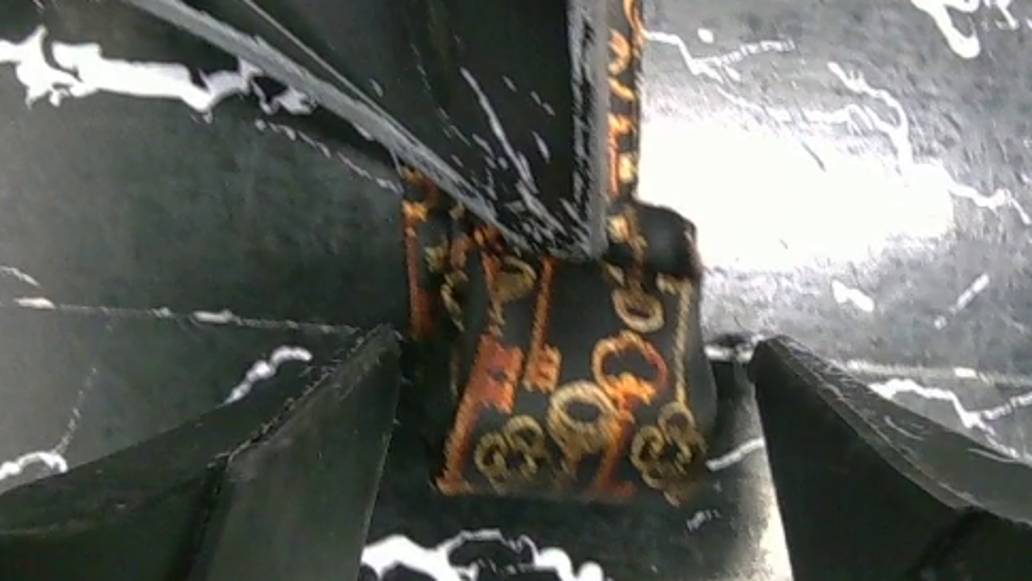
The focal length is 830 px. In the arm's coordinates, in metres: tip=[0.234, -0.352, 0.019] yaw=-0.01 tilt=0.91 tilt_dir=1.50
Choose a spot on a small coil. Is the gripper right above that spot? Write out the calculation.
Small coil: pixel (571, 392)
Where the gripper would land: (573, 355)
Gap right in the picture ≈ -0.002 m
Gap up in the picture ≈ -0.004 m
Picture right, in the arm's axes = (cos(yaw), sin(yaw)) = (cos(-0.01), sin(-0.01)) = (1.000, -0.010)
Picture up, in the arm's axes = (-sin(yaw), cos(yaw)) = (0.010, 1.000)
Move = gap right × picture right + gap up × picture up = -0.002 × (1.000, -0.010) + (-0.004) × (0.010, 1.000) = (-0.002, -0.004) m
New position = tip + move = (0.234, -0.352) + (-0.002, -0.004) = (0.232, -0.356) m
Distance to move = √((-0.002)² + (-0.004)²) = 0.004 m
Lined up (within 0.02 m)? 0.004 < 0.02, so yes
